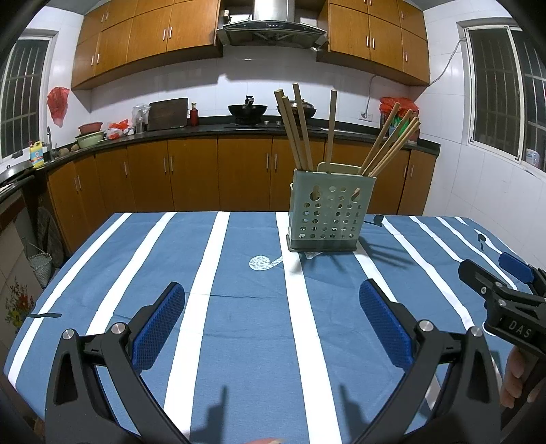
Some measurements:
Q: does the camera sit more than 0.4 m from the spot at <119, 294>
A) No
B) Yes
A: A
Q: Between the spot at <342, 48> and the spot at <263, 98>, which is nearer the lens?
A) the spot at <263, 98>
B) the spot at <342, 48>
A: B
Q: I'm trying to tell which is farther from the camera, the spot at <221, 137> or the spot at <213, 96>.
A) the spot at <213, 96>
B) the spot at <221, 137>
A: A
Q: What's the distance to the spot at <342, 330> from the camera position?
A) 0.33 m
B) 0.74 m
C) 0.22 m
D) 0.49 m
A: C
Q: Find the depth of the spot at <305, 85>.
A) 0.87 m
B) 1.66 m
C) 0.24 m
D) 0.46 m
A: B
